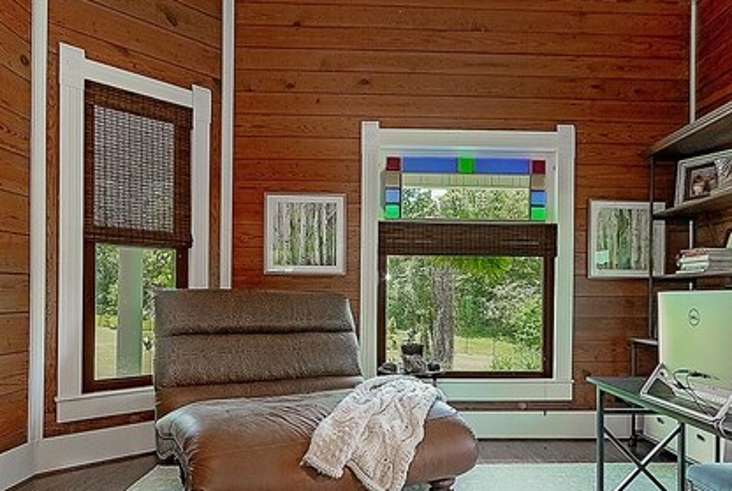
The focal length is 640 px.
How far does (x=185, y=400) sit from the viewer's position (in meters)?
3.34

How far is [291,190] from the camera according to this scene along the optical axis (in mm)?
4540

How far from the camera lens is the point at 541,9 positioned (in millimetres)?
4524

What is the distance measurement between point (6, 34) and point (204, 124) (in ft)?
3.90

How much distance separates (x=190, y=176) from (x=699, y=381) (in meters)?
3.42

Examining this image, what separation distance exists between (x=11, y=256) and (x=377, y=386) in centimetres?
209

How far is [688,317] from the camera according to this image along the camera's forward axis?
2019mm

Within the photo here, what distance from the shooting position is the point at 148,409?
4.20 metres

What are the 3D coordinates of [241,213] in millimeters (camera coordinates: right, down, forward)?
(-843, -211, 4547)

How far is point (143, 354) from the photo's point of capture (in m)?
4.26

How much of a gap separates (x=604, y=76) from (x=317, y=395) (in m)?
3.04

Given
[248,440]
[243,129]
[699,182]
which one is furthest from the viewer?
[243,129]

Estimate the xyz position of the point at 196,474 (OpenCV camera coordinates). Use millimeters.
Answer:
(-610, 831, 2333)

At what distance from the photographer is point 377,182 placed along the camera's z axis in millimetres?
4509

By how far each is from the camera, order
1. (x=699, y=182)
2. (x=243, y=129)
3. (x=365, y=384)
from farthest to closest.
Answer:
(x=243, y=129) → (x=699, y=182) → (x=365, y=384)

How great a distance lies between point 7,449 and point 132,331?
3.16ft

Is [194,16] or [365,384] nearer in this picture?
[365,384]

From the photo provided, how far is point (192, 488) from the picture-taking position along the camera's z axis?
2333 millimetres

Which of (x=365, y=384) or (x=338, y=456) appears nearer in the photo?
(x=338, y=456)

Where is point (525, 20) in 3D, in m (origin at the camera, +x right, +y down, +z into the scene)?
(1.14, -1.59, 4.53)

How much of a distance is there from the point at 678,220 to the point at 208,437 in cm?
354

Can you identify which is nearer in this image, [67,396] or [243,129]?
[67,396]

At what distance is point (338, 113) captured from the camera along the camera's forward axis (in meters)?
4.56
